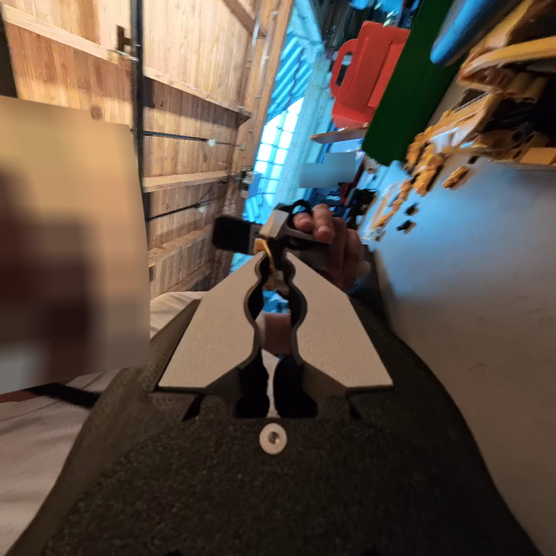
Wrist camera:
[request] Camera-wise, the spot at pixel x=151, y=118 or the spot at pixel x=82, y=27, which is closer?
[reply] The spot at pixel x=82, y=27, I think.
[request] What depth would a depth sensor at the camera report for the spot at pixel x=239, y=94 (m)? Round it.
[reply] The depth is 4.6 metres.
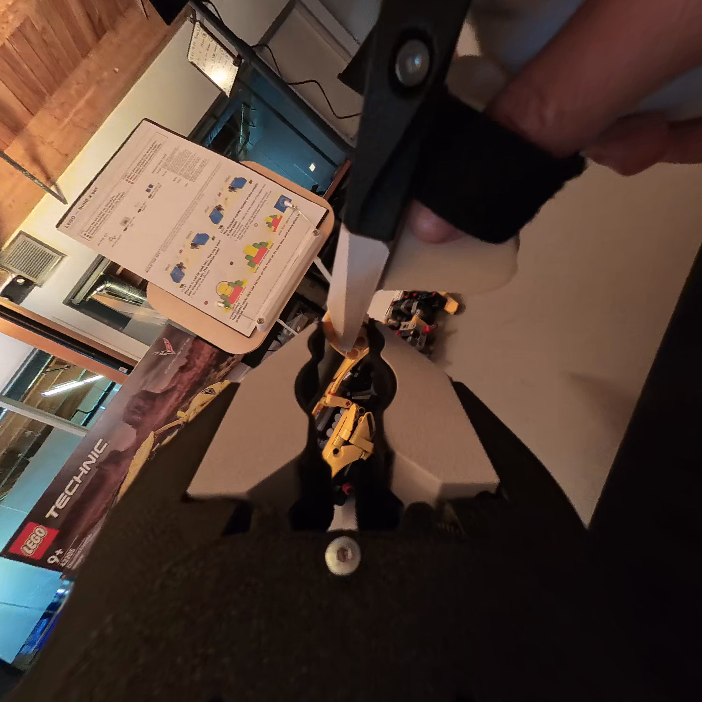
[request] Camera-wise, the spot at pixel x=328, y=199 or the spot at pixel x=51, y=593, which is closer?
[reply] The spot at pixel x=328, y=199, I think.
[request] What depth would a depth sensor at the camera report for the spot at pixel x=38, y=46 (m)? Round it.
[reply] The depth is 2.6 metres.
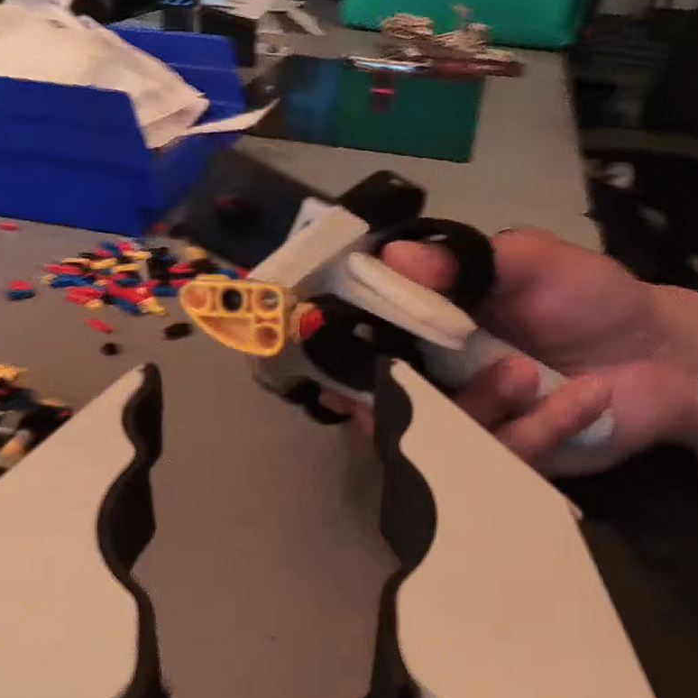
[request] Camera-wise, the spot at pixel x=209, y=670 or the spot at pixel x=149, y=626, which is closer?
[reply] The spot at pixel x=149, y=626, I think.
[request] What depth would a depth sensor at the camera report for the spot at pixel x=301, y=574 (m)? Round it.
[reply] The depth is 0.3 metres.
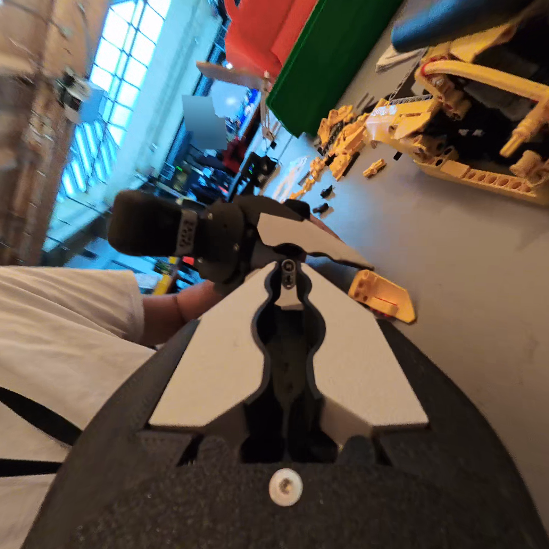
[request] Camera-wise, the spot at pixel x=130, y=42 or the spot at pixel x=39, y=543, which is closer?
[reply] The spot at pixel x=39, y=543, I think.
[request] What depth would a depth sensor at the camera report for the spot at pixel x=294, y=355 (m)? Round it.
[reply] The depth is 0.2 metres.
